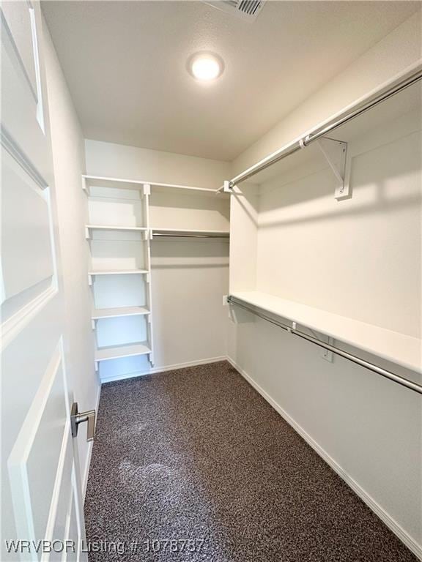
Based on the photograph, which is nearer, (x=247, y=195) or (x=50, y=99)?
(x=50, y=99)

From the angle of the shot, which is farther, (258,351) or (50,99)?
(258,351)

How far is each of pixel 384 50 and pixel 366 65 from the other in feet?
0.29

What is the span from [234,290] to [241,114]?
1.47 metres

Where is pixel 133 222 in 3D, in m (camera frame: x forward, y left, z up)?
(2.50, 0.83, 0.63)

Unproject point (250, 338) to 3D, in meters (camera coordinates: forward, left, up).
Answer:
(2.58, -0.43, -0.64)

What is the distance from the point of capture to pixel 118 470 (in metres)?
1.58

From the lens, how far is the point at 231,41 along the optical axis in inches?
46.9

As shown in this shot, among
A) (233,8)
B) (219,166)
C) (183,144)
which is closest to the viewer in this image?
(233,8)

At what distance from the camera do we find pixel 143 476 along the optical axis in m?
1.53

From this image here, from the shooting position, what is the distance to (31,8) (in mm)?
531

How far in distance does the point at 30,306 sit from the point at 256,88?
1.82m

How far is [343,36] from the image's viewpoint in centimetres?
116

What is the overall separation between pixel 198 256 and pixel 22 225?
2398 millimetres

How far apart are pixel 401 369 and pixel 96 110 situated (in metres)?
2.60

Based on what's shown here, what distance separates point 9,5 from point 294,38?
4.37 ft

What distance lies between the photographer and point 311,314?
5.12 ft

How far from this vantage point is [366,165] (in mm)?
1321

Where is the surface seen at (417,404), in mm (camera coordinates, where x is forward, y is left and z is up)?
(1136, -1006, -600)

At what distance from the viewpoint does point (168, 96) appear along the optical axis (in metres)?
1.61

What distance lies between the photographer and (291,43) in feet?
3.96

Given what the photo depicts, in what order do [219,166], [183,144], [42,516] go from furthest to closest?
[219,166]
[183,144]
[42,516]
